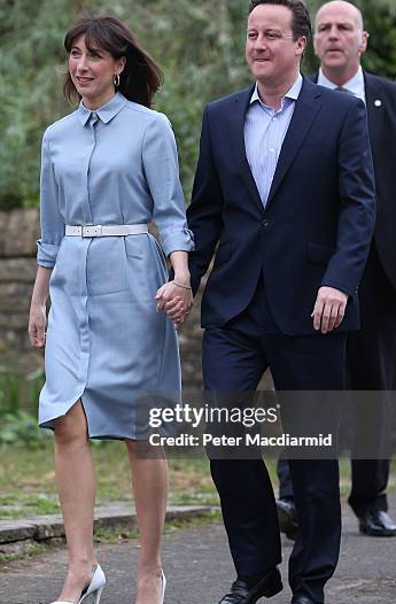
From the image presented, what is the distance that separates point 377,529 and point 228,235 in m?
4.02

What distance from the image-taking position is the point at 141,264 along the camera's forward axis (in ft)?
34.8

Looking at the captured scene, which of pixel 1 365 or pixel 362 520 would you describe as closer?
pixel 362 520

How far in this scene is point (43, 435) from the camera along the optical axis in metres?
21.7

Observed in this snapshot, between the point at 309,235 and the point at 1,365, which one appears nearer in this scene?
the point at 309,235

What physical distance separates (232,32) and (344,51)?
473 inches

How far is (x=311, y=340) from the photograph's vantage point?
34.4ft

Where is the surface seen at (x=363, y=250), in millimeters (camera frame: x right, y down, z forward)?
(507, -157, 10360)

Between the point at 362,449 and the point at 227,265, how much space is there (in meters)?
3.93

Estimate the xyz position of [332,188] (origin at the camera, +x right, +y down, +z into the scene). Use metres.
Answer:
(0.42, -0.35, 10.55)

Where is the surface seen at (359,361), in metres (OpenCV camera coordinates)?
(0.69, 0.25, 14.37)

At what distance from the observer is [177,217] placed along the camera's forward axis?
10.6m

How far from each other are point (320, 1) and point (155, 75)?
15.4 metres

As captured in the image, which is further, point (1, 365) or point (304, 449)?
point (1, 365)

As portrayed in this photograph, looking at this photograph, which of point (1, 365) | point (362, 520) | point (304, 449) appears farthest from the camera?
point (1, 365)

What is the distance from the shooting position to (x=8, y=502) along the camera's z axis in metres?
15.6

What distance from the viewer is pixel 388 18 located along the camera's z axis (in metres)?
26.7

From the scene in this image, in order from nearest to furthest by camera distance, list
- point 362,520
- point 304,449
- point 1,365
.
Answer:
point 304,449 → point 362,520 → point 1,365

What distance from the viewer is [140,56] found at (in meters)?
11.0

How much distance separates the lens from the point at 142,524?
10678 millimetres

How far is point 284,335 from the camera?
10446 mm

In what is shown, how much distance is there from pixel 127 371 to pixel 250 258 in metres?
0.52

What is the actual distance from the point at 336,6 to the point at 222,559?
95.0 inches
